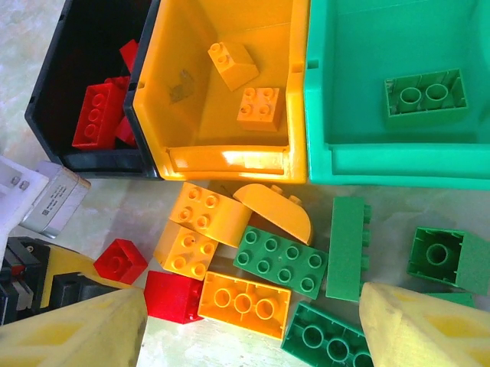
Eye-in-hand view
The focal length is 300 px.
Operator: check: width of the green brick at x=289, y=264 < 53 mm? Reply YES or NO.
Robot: YES
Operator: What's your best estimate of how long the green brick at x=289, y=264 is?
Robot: 63 mm
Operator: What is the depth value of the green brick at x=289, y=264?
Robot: 205 mm
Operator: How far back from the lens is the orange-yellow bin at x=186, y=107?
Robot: 259 mm
